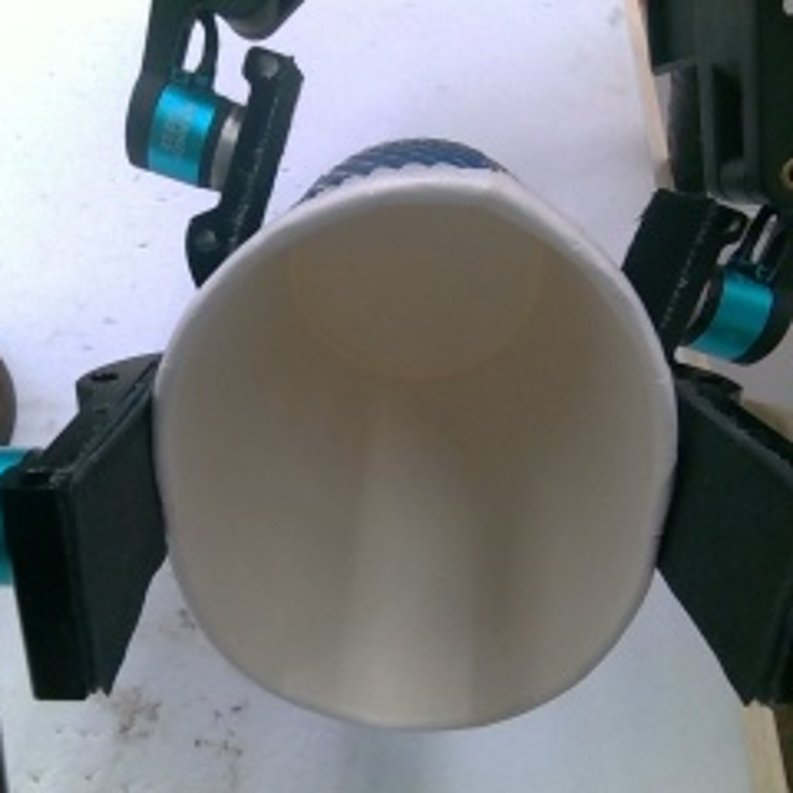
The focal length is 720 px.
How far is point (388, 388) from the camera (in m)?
0.16
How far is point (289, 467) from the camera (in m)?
0.12
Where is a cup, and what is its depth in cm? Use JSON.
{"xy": [414, 391], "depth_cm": 15.8}
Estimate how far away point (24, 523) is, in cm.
7.0
